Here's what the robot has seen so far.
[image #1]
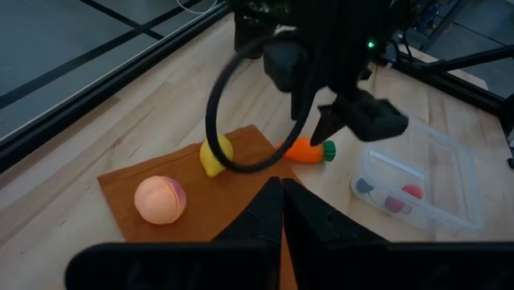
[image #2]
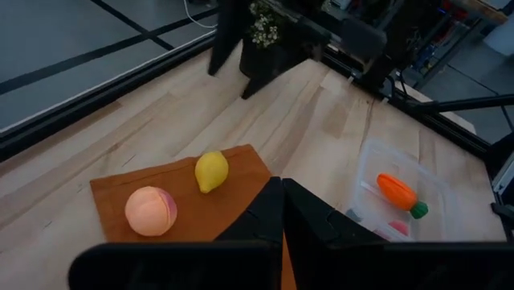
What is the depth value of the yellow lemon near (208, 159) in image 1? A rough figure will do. The yellow lemon near (208, 159) in image 1 has a depth from the camera of 33 cm.
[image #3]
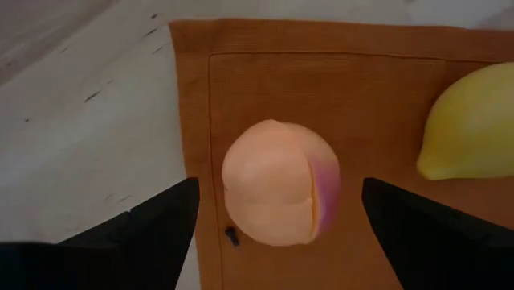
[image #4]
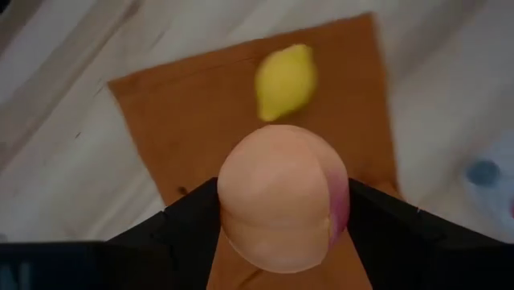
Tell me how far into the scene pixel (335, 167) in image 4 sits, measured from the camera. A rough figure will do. Along the camera's viewing axis, pixel (335, 167) in image 4 is 9 cm out.
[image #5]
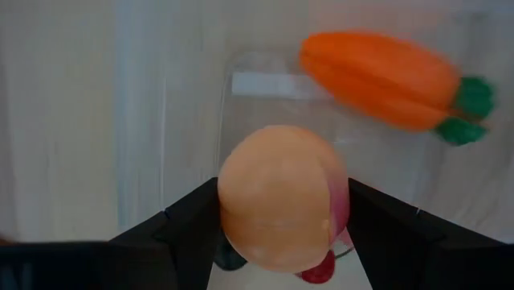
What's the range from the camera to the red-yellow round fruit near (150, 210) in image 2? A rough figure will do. The distance from the camera to the red-yellow round fruit near (150, 210) in image 2 is 27 cm.
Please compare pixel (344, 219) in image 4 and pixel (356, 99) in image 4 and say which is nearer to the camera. Between pixel (344, 219) in image 4 and pixel (356, 99) in image 4, the one closer to the camera is pixel (344, 219) in image 4.
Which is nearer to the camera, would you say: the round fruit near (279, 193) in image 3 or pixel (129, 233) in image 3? Between pixel (129, 233) in image 3 and the round fruit near (279, 193) in image 3, the nearer to the camera turns out to be pixel (129, 233) in image 3.
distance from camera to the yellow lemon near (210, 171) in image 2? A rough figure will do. The distance from the camera to the yellow lemon near (210, 171) in image 2 is 33 cm.
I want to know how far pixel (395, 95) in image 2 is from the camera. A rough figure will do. Pixel (395, 95) in image 2 is at a depth of 70 cm.
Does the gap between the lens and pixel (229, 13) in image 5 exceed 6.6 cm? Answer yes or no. Yes.
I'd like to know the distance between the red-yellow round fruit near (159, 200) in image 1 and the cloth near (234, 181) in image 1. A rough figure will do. The segment joining the red-yellow round fruit near (159, 200) in image 1 and the cloth near (234, 181) in image 1 has a length of 11 cm.
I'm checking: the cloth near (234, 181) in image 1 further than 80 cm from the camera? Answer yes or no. No.
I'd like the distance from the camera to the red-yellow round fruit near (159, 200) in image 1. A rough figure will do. In camera coordinates, the red-yellow round fruit near (159, 200) in image 1 has a depth of 27 cm.
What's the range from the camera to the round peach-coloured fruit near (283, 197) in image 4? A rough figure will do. The camera is separated from the round peach-coloured fruit near (283, 197) in image 4 by 8 cm.
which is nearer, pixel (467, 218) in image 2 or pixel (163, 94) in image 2 Between pixel (467, 218) in image 2 and pixel (163, 94) in image 2, the one more in the foreground is pixel (163, 94) in image 2.
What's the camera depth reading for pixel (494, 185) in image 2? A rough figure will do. Pixel (494, 185) in image 2 sits 62 cm from the camera.
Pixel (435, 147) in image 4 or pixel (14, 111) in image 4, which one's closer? Between pixel (14, 111) in image 4 and pixel (435, 147) in image 4, the one more in the foreground is pixel (14, 111) in image 4.
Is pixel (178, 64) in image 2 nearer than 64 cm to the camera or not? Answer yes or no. Yes.
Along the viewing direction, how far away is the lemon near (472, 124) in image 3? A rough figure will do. The camera is separated from the lemon near (472, 124) in image 3 by 10 cm.
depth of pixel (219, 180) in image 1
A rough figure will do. Pixel (219, 180) in image 1 is at a depth of 34 cm.
